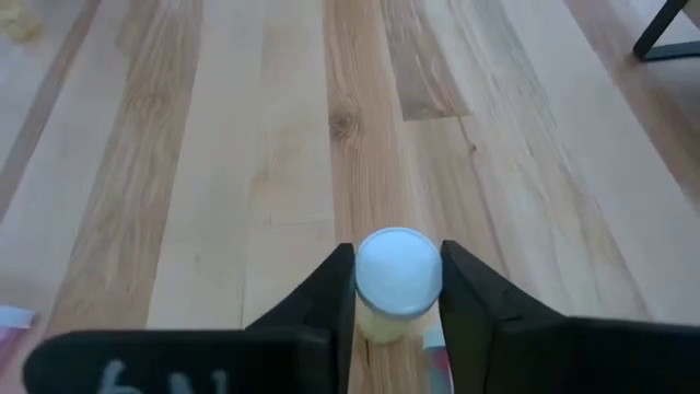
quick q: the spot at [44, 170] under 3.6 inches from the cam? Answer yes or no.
no
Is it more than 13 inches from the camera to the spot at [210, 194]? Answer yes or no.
no
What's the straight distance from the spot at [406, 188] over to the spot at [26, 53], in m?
0.298 meters
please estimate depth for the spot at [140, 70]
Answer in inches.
9.6 inches
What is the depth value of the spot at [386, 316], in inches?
3.7 inches
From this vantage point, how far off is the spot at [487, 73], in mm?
222 millimeters
